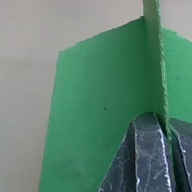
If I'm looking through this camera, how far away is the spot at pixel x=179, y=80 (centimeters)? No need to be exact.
13 centimeters
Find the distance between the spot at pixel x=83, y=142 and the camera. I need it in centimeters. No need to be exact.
11 centimeters
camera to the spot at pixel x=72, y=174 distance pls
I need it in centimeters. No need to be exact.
11 centimeters
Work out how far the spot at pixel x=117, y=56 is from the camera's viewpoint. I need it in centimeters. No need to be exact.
13 centimeters
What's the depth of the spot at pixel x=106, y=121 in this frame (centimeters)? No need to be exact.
11 centimeters
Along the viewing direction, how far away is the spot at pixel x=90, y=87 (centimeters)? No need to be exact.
12 centimeters
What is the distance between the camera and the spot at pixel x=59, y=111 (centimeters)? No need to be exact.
12 centimeters
